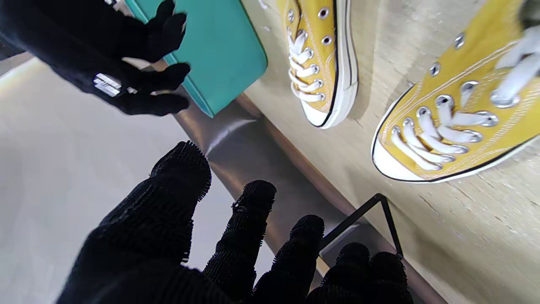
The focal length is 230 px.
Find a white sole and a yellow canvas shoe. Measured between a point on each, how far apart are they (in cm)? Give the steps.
White sole: pixel (347, 66), depth ~ 24.5 cm
Yellow canvas shoe: pixel (462, 121), depth ~ 14.1 cm
Gap across the image ~ 8.3 cm
Depth gap = 24.5 - 14.1 = 10.4 cm
Total distance = sqrt(gap across the image**2 + depth gap**2) = sqrt(8.3**2 + 10.4**2) = 13.3 cm
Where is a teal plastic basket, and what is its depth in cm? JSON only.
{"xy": [222, 51], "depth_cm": 38.5}
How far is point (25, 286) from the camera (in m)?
0.550
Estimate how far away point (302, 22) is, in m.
0.214
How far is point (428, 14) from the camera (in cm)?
16.5
